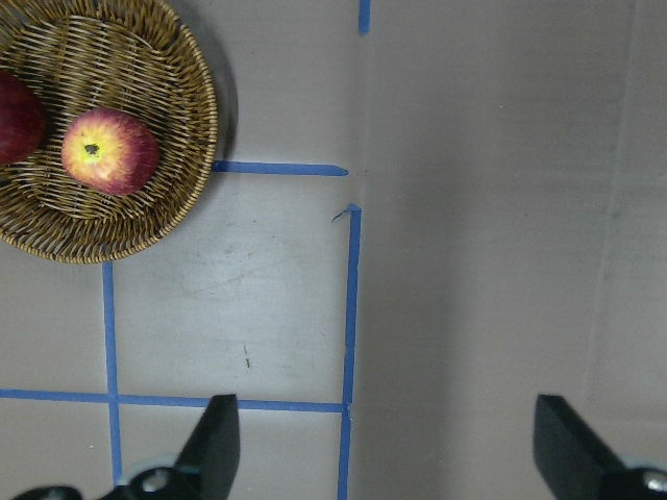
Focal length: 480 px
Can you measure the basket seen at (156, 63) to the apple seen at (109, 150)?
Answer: ~0.104 meters
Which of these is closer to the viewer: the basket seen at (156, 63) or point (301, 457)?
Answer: The basket seen at (156, 63)
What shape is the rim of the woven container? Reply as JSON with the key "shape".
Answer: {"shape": "round"}
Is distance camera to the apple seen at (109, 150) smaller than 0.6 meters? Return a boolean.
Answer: True
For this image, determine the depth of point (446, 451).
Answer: ~0.493 meters
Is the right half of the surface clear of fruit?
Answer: Yes, it is.
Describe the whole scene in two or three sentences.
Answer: A woven basket holding red apples sits in the upper left on a flat greyish surface. Strips of blue tape mark out a partial grid on the left side, while the right side is mostly bare. The dark fingers of a gripper show at the bottom edge.
